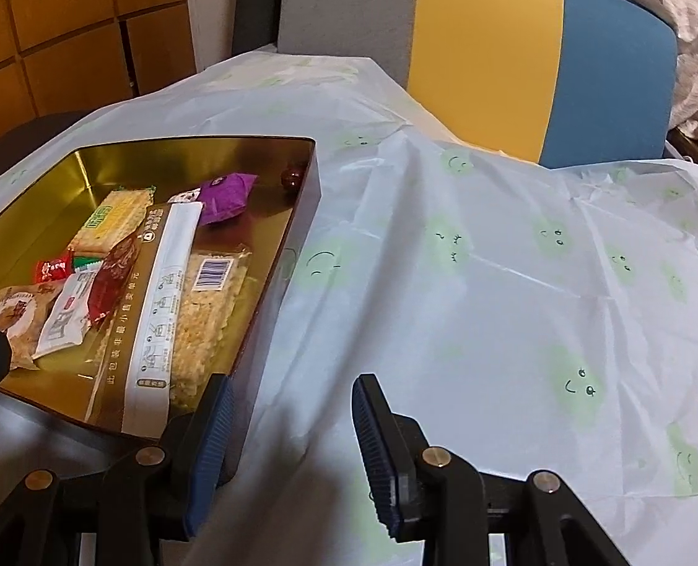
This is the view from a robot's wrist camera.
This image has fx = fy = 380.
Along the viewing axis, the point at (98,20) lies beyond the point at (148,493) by 26.2 inches.
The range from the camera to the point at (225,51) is 46.4 inches.
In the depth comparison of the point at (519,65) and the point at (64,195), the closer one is the point at (64,195).
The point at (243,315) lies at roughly 9.0 inches from the camera.
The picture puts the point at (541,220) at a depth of 13.8 inches.
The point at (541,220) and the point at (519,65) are 26.1 inches apart.
